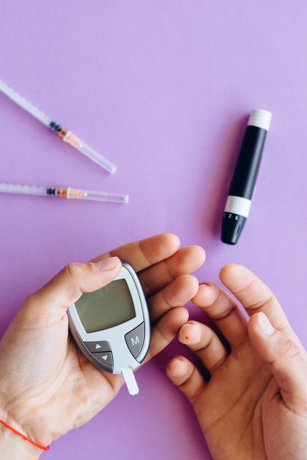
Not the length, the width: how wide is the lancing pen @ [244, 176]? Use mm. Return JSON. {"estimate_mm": 18}
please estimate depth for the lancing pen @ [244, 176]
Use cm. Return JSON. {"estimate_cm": 55.1}
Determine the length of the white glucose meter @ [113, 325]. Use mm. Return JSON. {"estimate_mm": 97}
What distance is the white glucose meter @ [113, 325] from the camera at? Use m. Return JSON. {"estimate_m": 0.504}
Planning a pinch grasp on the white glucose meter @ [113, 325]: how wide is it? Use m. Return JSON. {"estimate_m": 0.059}
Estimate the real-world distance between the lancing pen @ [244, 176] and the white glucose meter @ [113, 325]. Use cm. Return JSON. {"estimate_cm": 16.1}
